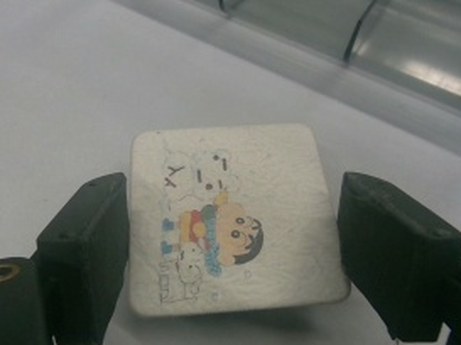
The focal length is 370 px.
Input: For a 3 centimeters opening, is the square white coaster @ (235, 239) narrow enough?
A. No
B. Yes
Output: A.
